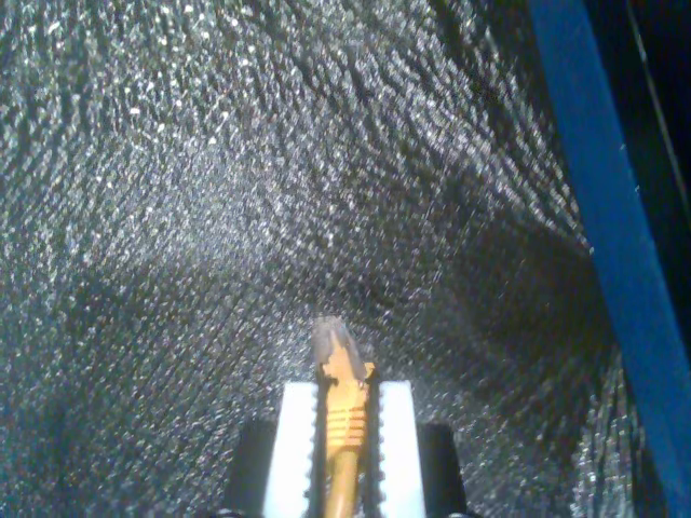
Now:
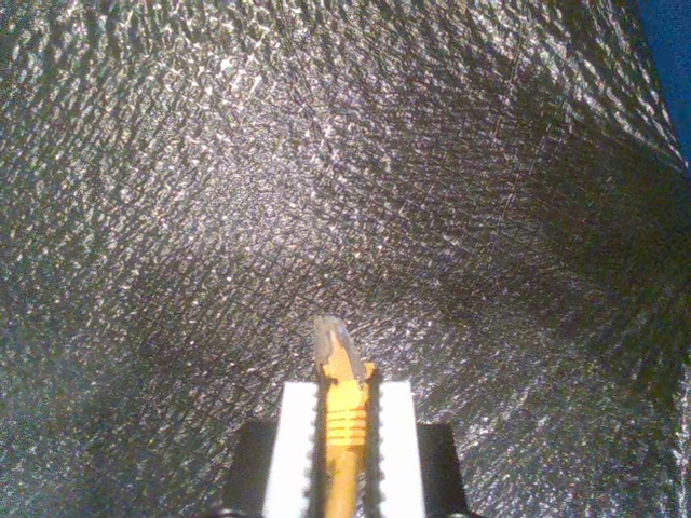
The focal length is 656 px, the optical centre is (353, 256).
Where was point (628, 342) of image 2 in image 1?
[535, 406]
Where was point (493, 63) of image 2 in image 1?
[427, 156]
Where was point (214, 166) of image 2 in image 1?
[173, 236]
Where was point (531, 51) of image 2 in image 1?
[460, 147]
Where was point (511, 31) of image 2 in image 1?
[443, 129]
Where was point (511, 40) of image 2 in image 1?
[442, 137]
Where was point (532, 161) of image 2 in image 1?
[458, 243]
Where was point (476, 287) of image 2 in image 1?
[404, 353]
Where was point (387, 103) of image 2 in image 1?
[332, 185]
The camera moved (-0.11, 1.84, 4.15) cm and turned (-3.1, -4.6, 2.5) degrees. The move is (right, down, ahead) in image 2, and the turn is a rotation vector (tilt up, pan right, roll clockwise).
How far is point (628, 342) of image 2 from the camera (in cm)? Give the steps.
In image 1: (535, 406)
Lens distortion: small
With the camera's turn undone = (535, 406) rotated by (3.1, 4.6, -2.5) degrees = (597, 363)
Shift in x = 597 - 628 = -31 px
Pixels from centre = 597 - 353 = 244 px
Depth = (focal length * move right - pixels from centre * move ahead) / shift = (656 * (-0.11) - 244 * 4.15) / (-31) = (-72.16 - 1012.6) / (-31) = -1084.76 / (-31) = 35.0 cm
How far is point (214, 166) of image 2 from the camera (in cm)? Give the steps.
In image 1: (173, 236)
Lens distortion: small
With the camera's turn undone = (173, 236) rotated by (3.1, 4.6, -2.5) degrees = (227, 208)
Shift in y = 208 - 166 = 42 px
Pixels from centre = 208 - 256 = -48 px
Depth = (focal length * move down - pixels from centre * move ahead) / shift = (656 * 1.84 - (-48) * 4.15) / 42 = (1207.04 - (-199.2)) / 42 = 1406.24 / 42 = 33.5 cm
